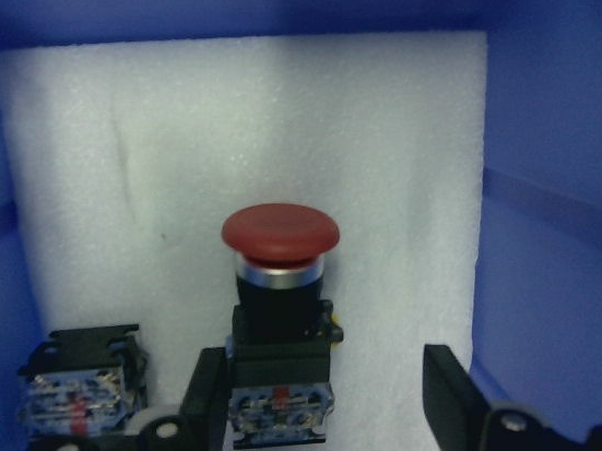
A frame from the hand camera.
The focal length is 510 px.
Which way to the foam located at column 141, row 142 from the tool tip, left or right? Left.
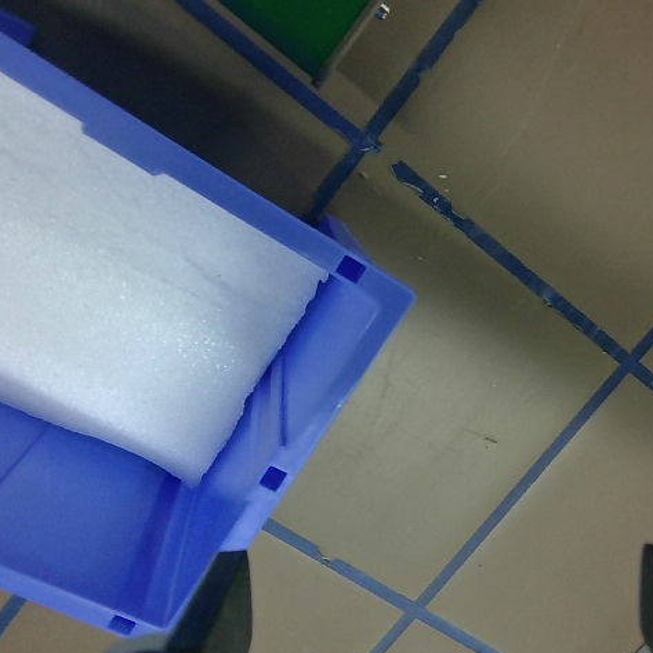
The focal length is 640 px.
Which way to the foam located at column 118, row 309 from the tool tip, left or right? Left.
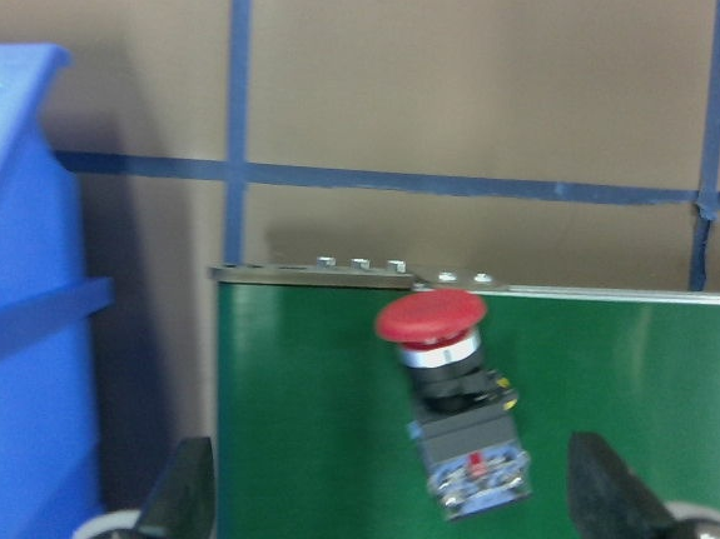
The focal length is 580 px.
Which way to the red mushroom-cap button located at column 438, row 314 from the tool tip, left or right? Right.
